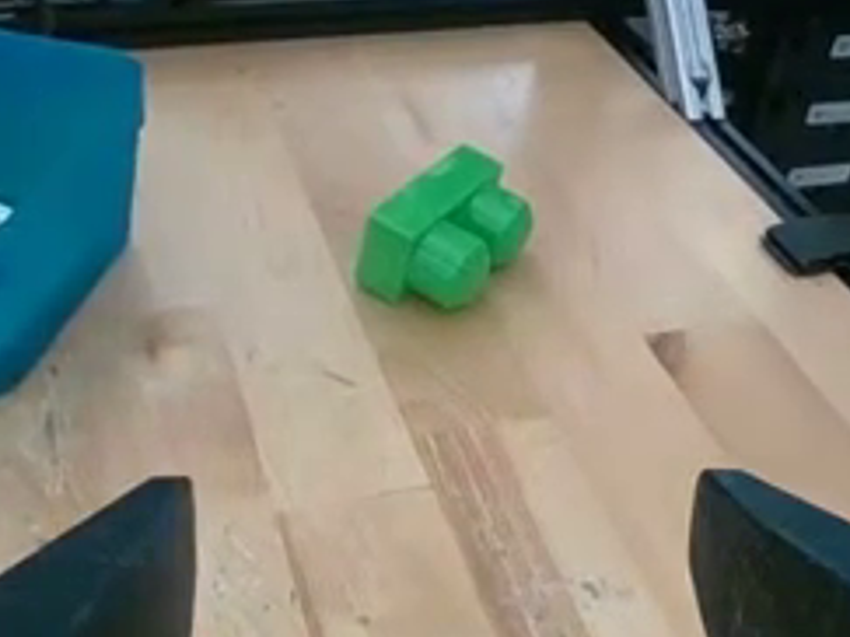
Q1. What's the minimum gripper opening that fits around the green plastic block? Give it in cm.
A1. 4.3 centimetres.

